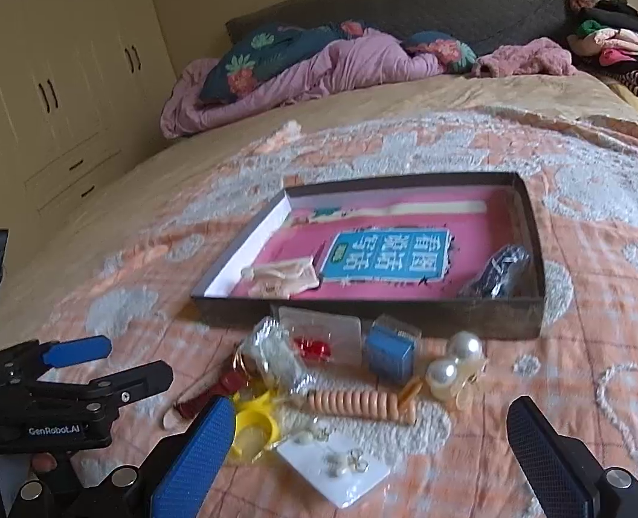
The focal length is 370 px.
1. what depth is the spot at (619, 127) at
I'd say 52.3 cm.
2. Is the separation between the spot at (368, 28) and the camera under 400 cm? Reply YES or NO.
YES.
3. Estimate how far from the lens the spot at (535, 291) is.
It's about 23.0 cm away.
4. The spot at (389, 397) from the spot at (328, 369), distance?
Approximately 6.0 cm.
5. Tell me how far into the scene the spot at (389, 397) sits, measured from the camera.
22.4 cm, roughly.
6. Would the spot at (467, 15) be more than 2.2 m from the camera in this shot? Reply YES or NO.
NO.
